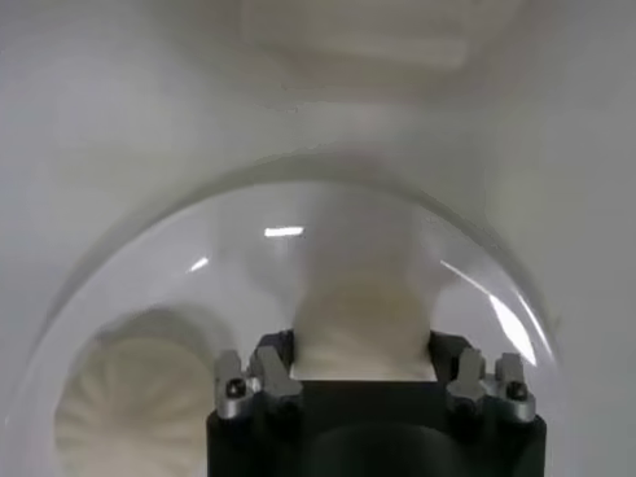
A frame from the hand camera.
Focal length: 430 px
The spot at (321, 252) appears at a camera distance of 25.4cm.
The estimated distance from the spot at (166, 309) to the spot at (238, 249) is 5.3cm.
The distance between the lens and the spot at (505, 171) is 28.3cm.
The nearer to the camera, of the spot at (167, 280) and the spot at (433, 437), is the spot at (433, 437).
